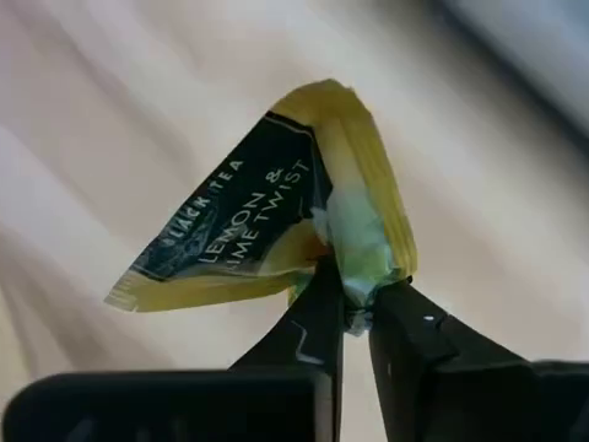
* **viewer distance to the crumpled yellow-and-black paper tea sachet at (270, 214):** 11.0 centimetres.
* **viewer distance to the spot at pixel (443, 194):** 18.9 centimetres.
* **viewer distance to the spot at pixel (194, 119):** 19.7 centimetres.
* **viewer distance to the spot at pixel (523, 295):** 18.7 centimetres.
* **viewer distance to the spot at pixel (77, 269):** 20.5 centimetres.
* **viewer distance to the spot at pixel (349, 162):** 10.0 centimetres.
